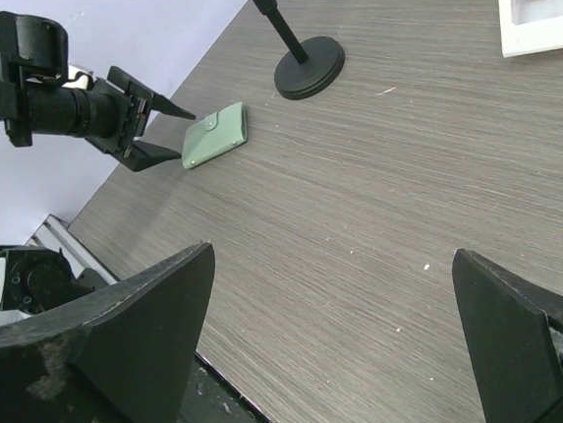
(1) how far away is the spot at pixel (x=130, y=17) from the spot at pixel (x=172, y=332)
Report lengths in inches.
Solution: Approximately 30.4 inches.
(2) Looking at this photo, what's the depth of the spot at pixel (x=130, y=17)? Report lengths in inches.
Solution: Approximately 30.0 inches.
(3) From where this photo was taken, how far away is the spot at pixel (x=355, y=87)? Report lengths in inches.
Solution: Approximately 21.4 inches.
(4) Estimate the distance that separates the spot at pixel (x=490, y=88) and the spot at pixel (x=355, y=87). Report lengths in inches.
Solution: Approximately 6.9 inches.
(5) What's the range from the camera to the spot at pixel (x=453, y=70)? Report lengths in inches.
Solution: Approximately 18.4 inches.
